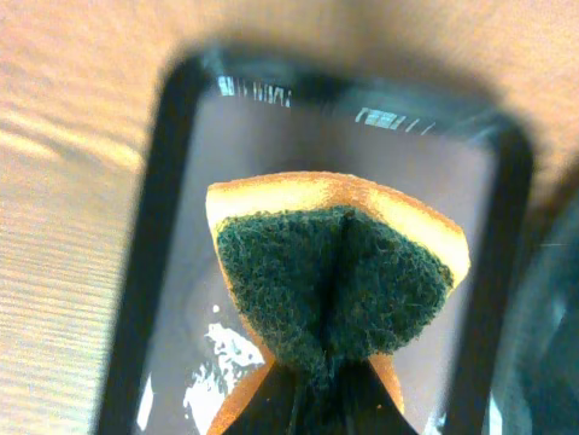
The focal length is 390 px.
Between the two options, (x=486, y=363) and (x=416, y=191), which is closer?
(x=486, y=363)

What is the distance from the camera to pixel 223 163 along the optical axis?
22.4cm

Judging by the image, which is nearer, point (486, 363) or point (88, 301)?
point (486, 363)

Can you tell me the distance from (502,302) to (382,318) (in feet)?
0.485

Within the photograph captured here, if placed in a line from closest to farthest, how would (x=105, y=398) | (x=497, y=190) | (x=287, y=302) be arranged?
(x=287, y=302) < (x=105, y=398) < (x=497, y=190)

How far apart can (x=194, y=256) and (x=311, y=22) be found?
0.491ft

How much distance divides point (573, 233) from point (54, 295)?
299mm

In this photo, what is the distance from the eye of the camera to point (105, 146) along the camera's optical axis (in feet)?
0.747

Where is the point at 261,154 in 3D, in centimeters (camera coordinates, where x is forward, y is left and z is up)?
(22.3, 1.5, 3.6)

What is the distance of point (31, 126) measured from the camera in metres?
0.228

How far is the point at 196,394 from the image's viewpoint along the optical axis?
224 mm

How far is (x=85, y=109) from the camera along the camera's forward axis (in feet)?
0.748

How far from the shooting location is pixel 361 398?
0.063 metres

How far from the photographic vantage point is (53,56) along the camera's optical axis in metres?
0.228

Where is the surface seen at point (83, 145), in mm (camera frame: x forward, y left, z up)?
(228, 114, 40)

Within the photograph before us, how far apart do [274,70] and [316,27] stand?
0.141ft

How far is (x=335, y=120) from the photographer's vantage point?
222 millimetres

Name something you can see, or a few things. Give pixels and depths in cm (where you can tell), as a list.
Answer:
- sponge [338, 272]
- small brown tray [175, 242]: 22.4 cm
